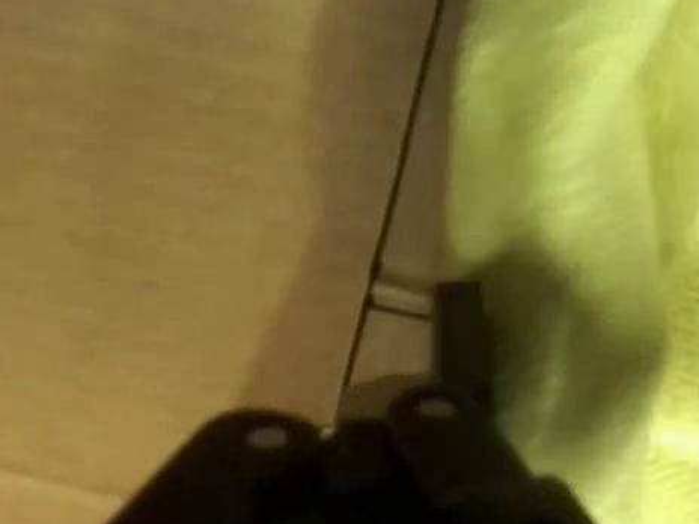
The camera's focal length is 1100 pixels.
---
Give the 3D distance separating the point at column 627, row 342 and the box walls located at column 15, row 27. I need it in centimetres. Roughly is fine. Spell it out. Twelve centimetres.
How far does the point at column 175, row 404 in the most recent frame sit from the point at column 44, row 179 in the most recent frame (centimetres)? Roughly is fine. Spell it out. Six centimetres.
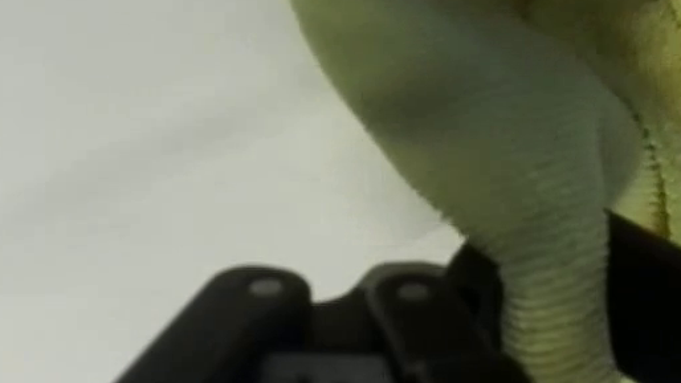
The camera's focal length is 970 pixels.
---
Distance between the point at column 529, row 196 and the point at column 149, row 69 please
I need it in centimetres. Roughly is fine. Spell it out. Twelve centimetres.
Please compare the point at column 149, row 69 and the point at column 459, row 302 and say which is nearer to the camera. The point at column 459, row 302.
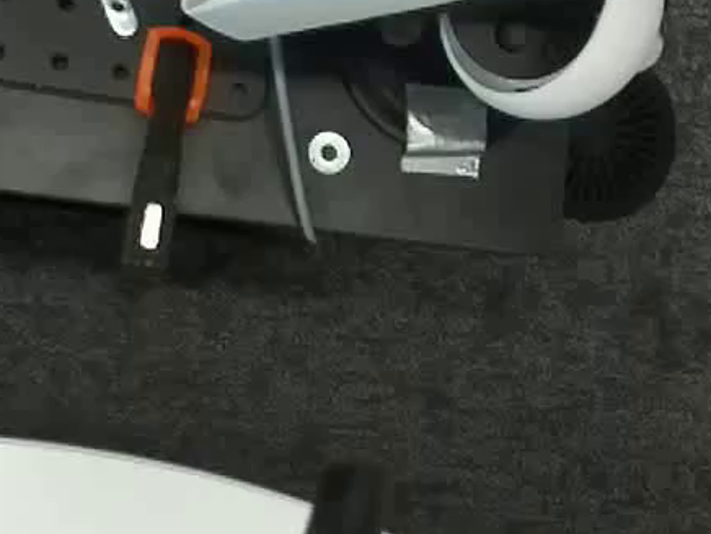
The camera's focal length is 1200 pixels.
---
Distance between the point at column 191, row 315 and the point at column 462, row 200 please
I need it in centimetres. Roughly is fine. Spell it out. Eighty-four centimetres.
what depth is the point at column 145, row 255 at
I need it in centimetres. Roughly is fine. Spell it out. Fifty-seven centimetres.
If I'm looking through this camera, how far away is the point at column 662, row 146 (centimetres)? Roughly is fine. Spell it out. One hundred forty centimetres.
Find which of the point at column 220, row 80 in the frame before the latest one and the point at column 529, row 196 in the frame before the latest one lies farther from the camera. The point at column 220, row 80 in the frame before the latest one.
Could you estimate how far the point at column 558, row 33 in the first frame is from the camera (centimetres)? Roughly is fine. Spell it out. Seventeen centimetres.
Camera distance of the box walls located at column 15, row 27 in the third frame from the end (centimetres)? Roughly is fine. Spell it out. Twenty-one centimetres.
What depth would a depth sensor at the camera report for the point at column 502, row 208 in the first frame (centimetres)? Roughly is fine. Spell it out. Eighteen centimetres.
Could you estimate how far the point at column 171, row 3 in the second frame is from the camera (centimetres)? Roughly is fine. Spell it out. Twenty-three centimetres.
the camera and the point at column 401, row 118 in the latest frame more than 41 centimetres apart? Yes.
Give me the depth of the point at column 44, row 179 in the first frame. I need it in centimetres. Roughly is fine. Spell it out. Twenty-two centimetres.
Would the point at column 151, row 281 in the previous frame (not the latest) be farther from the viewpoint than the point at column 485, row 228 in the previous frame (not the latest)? Yes.
